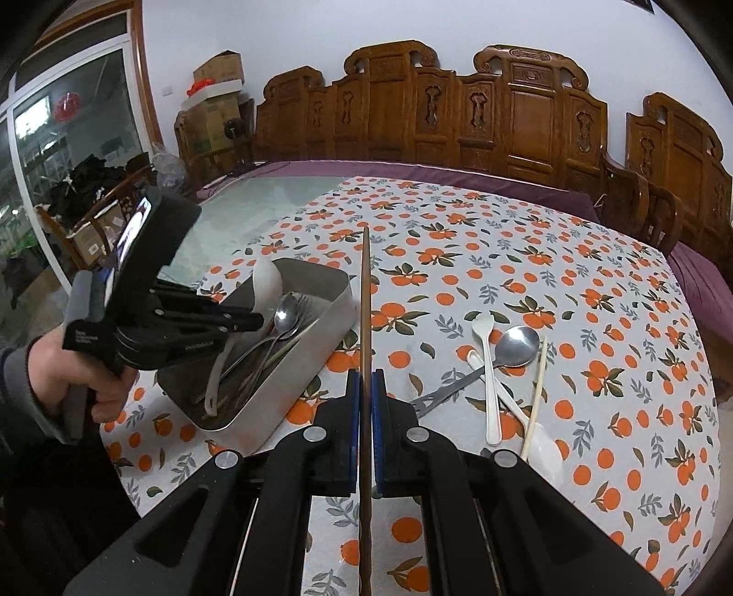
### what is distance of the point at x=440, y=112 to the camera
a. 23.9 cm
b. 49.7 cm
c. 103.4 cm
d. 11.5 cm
c

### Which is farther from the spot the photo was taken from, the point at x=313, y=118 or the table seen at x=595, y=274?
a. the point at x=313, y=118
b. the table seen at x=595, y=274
a

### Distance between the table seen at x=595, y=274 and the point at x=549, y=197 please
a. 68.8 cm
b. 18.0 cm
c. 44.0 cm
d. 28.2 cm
a

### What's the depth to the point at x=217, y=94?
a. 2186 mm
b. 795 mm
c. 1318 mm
c

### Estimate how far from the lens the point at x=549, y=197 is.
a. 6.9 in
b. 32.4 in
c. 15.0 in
b

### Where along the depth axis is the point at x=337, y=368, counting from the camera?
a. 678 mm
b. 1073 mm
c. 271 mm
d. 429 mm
c

